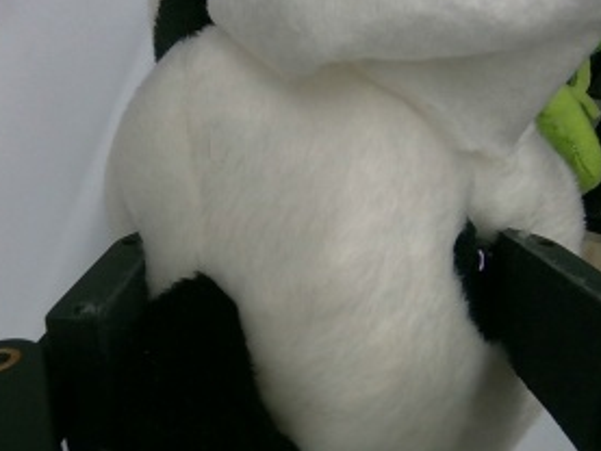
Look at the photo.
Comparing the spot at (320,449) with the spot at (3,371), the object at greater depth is the spot at (320,449).
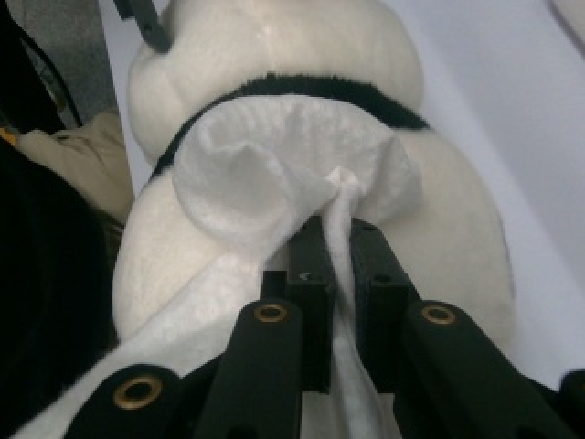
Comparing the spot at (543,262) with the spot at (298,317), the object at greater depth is the spot at (543,262).
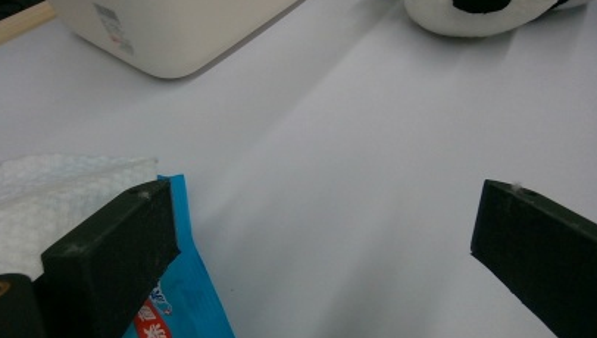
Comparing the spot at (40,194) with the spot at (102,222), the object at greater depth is the spot at (40,194).
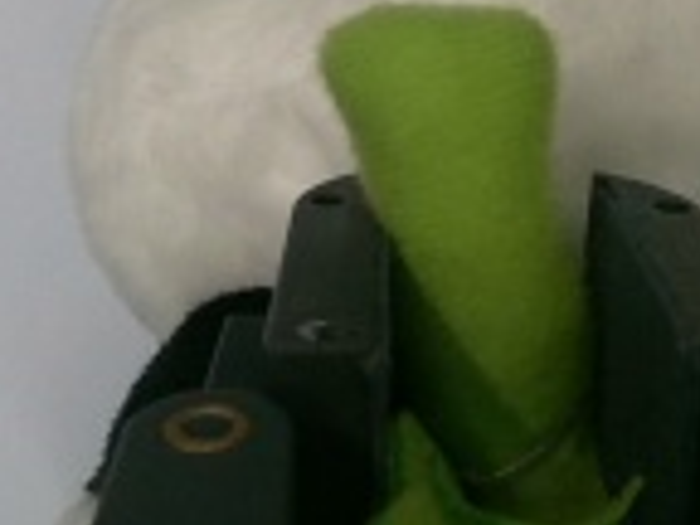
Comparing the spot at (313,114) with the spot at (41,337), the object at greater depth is the spot at (41,337).
